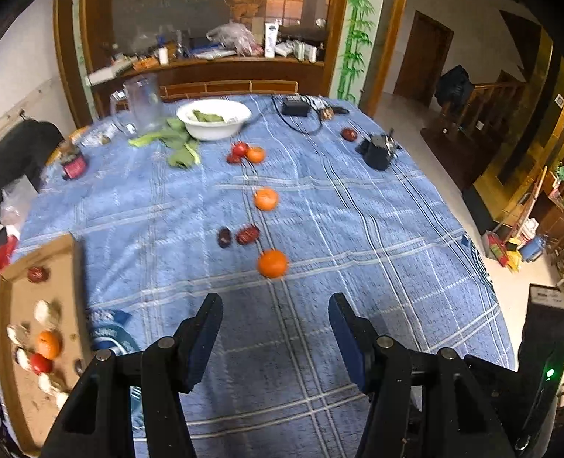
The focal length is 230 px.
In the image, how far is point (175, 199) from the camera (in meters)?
0.321

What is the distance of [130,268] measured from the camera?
23.9 cm

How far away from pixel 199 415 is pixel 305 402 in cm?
10.5

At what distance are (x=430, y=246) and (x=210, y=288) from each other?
31.6cm

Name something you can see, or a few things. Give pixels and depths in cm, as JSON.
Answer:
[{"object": "blue tablecloth", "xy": [350, 226], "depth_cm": 31.7}]

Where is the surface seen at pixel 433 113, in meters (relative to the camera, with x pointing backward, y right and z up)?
(-3.288, 2.970, 2.282)

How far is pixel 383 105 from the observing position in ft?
9.537

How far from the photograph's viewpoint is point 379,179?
40.3 centimetres

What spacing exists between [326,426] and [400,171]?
45.6 centimetres

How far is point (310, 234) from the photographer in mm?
304

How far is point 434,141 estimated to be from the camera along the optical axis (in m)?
2.317

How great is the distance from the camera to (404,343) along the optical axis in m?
0.216

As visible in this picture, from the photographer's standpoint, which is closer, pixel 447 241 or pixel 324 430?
pixel 324 430

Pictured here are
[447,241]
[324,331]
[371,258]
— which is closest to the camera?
[324,331]

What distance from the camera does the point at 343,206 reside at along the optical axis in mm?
344

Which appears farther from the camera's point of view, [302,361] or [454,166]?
[454,166]

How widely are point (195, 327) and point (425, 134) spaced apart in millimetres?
3307

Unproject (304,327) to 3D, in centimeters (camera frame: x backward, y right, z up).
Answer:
(-22.7, 2.4, -10.5)
